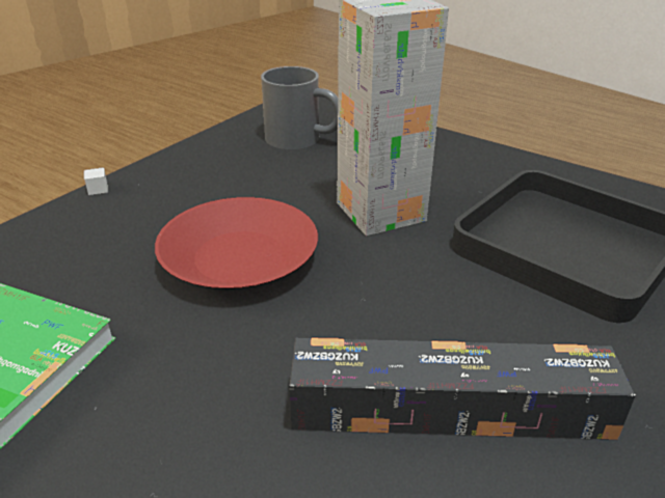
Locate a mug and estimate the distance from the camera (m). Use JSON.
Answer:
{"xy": [294, 107], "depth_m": 0.741}

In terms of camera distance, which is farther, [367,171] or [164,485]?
[367,171]

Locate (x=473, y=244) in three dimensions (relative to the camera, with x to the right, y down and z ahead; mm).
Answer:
(128, -4, 567)

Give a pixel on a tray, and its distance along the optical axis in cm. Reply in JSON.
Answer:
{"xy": [567, 243], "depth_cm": 59.7}

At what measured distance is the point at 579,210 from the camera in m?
0.647

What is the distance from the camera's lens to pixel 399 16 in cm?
50.1

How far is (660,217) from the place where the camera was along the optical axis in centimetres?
60.3

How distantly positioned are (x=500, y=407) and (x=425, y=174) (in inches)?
10.50

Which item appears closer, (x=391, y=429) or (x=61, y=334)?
(x=391, y=429)

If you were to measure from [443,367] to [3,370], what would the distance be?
30.2cm

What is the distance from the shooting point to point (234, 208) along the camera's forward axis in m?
0.620

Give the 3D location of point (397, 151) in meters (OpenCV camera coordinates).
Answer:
(0.060, -0.089, 0.572)

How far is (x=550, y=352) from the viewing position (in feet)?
1.370

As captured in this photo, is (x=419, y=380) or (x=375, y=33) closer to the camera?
(x=419, y=380)

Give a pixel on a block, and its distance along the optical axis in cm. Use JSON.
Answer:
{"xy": [96, 181], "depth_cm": 67.1}

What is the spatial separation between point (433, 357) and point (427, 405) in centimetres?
3.2

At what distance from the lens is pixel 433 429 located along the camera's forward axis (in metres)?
0.412

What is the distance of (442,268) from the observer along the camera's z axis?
1.865ft

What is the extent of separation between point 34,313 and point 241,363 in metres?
0.168

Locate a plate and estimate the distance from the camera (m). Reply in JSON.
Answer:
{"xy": [236, 242], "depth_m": 0.595}

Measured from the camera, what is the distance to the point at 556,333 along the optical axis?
1.630ft
